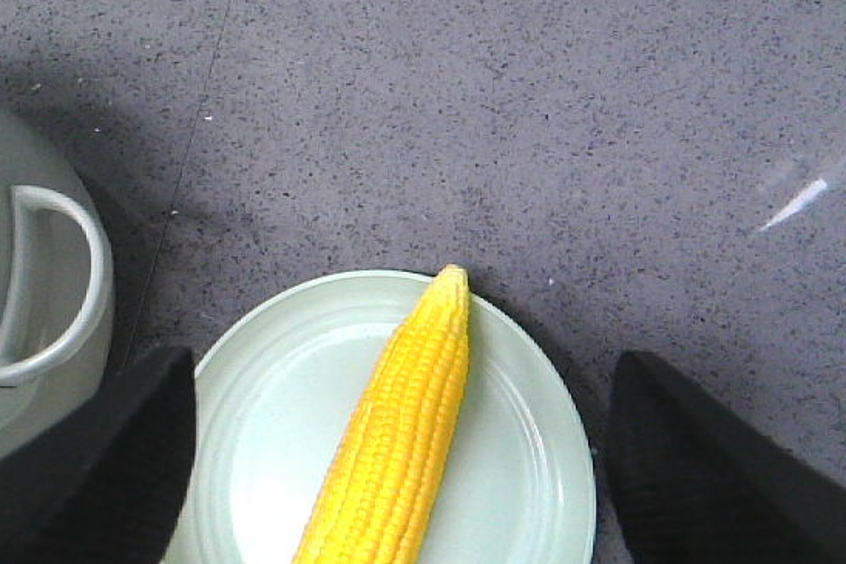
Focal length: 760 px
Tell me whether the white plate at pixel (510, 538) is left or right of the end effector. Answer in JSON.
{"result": "right"}
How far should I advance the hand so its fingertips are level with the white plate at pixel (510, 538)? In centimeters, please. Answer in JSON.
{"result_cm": 17.3}
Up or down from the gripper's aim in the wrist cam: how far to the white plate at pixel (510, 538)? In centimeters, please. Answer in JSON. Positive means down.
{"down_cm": 19.5}
